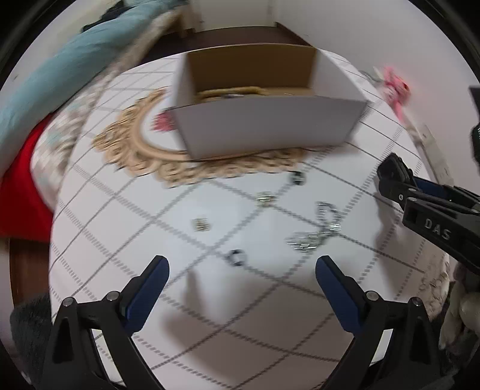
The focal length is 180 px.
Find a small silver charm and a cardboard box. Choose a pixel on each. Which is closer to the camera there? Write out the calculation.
Small silver charm: at (264, 199), depth ≈ 16.3 cm
Cardboard box: at (310, 106), depth ≈ 12.7 cm
Comparison: 12.7 < 16.3
Closer to the camera: cardboard box
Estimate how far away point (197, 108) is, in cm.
11.8
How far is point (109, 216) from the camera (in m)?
0.160
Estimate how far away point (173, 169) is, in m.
0.176
